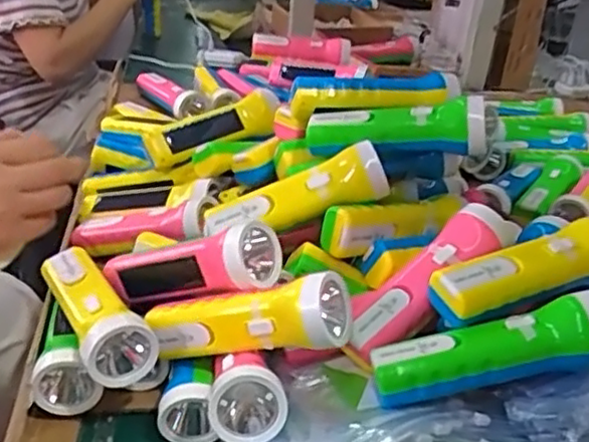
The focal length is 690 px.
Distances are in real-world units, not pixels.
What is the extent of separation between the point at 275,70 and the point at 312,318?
0.792m

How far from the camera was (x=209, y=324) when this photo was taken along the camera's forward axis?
1.725 ft

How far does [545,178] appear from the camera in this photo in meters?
0.914

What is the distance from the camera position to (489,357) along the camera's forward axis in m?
0.455

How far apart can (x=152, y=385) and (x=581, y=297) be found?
34.6 centimetres

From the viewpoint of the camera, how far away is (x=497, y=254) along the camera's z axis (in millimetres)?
514

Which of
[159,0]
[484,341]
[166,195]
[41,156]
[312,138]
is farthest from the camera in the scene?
[159,0]

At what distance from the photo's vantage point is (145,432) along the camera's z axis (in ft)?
1.831

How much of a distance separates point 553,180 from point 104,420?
2.114 feet

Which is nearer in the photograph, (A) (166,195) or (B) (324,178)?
(B) (324,178)

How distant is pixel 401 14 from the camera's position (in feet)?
6.095

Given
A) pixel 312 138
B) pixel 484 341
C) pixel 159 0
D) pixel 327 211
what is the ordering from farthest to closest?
pixel 159 0 > pixel 312 138 > pixel 327 211 > pixel 484 341

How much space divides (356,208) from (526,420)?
0.220 metres

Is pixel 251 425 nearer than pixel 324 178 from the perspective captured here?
Yes

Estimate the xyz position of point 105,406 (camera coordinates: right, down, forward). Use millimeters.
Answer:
(-156, 153, 567)

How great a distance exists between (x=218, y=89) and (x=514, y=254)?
689mm

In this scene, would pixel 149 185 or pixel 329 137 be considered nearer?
pixel 329 137

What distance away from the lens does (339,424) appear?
1.509 feet

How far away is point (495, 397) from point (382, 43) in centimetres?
103.2

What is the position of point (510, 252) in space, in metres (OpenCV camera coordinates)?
(0.164, 0.024, 0.516)

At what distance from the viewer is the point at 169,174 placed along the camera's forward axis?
0.770 m

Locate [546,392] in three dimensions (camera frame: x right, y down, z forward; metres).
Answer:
(0.172, 0.117, 0.464)

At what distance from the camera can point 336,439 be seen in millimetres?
447
